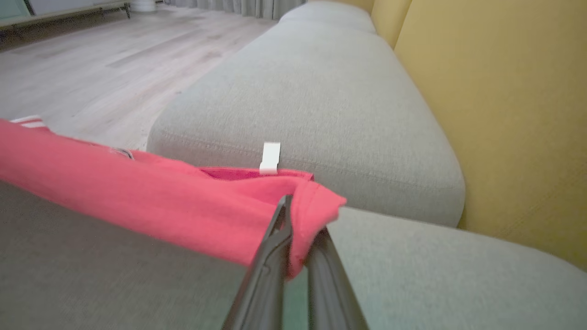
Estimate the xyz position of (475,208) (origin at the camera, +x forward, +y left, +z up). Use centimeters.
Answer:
(36.9, -30.4, -4.2)

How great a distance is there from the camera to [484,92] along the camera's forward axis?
1.314 ft

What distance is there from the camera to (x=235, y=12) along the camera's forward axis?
2859 mm

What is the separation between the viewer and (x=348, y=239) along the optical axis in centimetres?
20.6

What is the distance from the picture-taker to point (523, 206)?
306 mm

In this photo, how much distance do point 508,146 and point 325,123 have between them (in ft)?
0.913

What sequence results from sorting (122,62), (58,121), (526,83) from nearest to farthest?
(526,83) < (58,121) < (122,62)

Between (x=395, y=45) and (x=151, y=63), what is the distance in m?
1.408

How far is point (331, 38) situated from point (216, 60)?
41.84 inches

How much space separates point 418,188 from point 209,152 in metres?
0.319

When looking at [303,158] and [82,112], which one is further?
[82,112]

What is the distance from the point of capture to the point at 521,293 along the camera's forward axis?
18.8cm

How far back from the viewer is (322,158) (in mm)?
337

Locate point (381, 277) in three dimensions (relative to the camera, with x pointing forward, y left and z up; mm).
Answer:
(178, -70, -75)

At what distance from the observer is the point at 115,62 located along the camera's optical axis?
1340mm

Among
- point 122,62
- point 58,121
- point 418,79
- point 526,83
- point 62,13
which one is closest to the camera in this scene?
point 526,83

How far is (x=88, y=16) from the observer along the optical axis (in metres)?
2.066

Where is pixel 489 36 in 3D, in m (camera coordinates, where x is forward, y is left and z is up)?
(0.420, -0.384, 0.287)

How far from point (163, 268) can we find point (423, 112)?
0.534 metres

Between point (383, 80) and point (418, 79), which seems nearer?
point (383, 80)

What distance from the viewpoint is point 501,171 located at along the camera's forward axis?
334 millimetres

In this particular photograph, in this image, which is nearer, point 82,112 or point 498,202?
point 498,202

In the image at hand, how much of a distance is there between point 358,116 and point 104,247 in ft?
1.250
